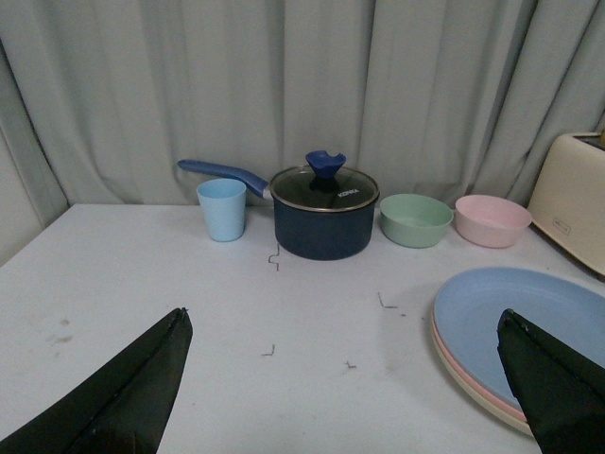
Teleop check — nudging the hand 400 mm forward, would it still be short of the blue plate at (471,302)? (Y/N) N
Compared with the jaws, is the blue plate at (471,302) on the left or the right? Right, no doubt.
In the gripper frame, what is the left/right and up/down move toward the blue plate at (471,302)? Move the gripper 204 mm to the right and 242 mm down.
